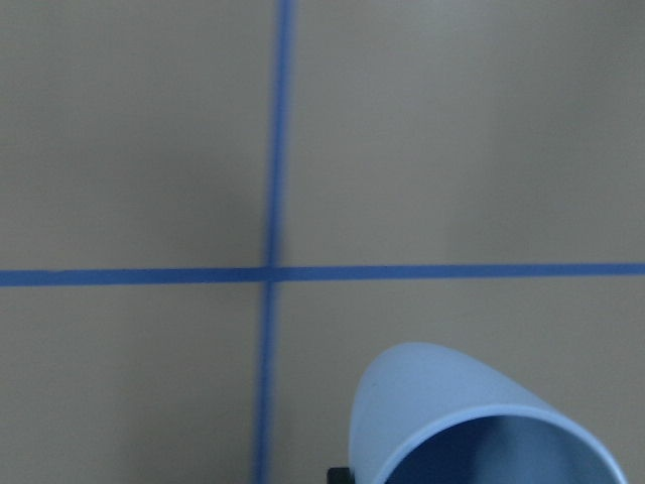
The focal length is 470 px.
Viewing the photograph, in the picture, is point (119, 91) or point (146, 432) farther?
point (146, 432)

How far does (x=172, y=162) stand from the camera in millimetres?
293

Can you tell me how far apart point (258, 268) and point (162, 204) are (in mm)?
73

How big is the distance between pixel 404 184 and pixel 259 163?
10.1cm

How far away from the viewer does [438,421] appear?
0.150m

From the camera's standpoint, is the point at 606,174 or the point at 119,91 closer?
the point at 119,91

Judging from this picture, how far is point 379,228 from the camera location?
32.5 cm

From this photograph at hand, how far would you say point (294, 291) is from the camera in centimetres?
31.7

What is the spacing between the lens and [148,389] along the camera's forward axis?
303mm

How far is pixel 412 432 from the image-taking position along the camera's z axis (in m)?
0.143

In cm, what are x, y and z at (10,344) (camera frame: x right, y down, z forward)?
(-19.0, 6.1, 28.4)

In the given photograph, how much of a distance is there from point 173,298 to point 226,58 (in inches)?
6.12

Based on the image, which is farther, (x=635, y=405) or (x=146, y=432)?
(x=635, y=405)

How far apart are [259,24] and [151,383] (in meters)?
0.240

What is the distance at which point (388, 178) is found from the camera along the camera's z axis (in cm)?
32.3

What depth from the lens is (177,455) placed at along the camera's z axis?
31.1 cm

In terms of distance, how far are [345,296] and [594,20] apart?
0.903 feet

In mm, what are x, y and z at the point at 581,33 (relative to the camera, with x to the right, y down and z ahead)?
(190, -156, 344)

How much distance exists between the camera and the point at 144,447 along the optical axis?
30.6cm

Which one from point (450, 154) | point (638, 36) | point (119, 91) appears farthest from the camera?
point (638, 36)

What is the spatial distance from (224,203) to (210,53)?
0.305 feet

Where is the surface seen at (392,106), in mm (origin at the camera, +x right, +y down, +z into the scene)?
(47, -94, 319)

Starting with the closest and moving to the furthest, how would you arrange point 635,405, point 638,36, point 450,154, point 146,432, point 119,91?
point 119,91 < point 146,432 < point 450,154 < point 638,36 < point 635,405
